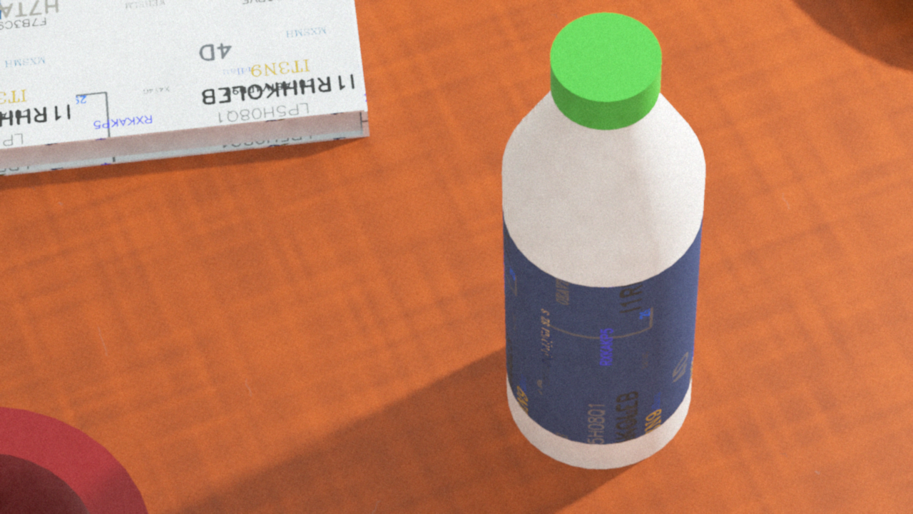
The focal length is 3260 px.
Operator: distance from camera to pixel <558, 173>? Use meters.
Robot: 0.895 metres
Operator: What's the depth of the bottle located at <601, 251> in this frame? Use meters.
Robot: 0.903 metres
Operator: Has pixel <669, 199> got more than 1.5 metres of space between it and the camera? (Y/N)
Robot: N
Operator: how far pixel <558, 173> from the bottle located at <601, 251>
Use meters.
Robot: 0.026 metres
